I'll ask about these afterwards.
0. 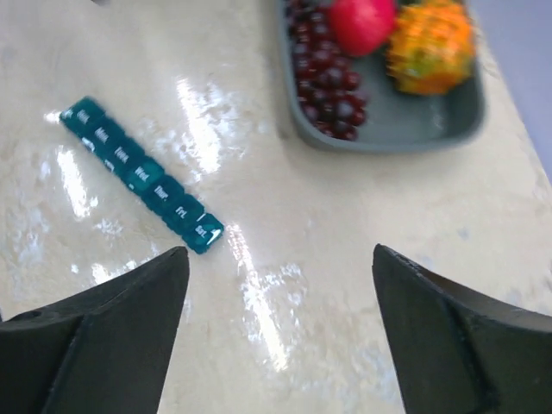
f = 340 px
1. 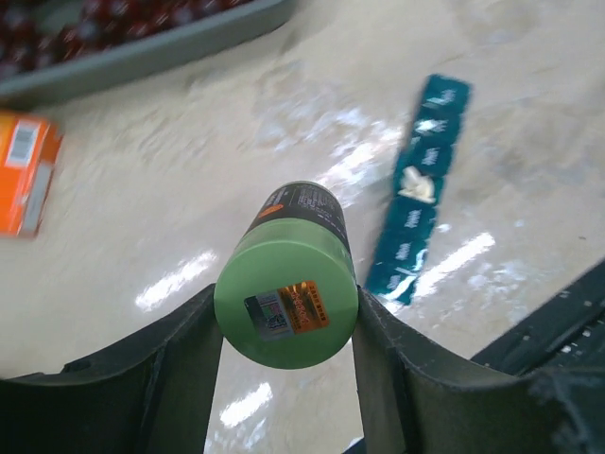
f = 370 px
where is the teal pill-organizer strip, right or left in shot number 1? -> right
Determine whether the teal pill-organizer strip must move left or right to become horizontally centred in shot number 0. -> right
